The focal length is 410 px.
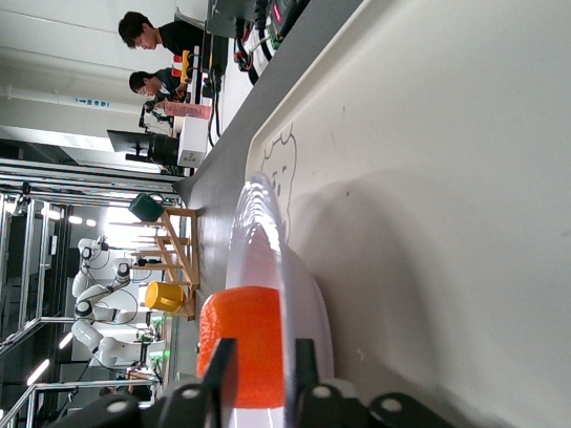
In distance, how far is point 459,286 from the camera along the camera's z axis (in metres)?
0.13

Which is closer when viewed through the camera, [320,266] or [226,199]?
[320,266]

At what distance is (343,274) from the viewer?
8.03 inches

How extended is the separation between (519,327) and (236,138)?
52.4 cm

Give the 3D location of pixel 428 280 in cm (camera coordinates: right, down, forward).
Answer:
(5.0, 2.3, 14.1)

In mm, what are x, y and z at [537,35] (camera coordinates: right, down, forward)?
(67, -48, 109)

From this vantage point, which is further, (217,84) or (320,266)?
(217,84)

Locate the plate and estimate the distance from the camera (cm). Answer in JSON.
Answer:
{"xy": [307, 297], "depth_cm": 19.1}

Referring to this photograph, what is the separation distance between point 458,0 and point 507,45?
3.4 centimetres

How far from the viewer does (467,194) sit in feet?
0.42

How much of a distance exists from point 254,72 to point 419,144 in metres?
0.38

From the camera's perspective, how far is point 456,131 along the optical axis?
0.14m

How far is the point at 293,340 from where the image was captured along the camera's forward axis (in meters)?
0.15

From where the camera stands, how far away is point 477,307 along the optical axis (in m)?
0.12

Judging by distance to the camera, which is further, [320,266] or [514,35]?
[320,266]

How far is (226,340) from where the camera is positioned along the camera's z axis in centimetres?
15.8

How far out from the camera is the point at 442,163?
5.54 inches

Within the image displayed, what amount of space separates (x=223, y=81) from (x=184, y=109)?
0.27 metres

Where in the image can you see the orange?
(242,339)
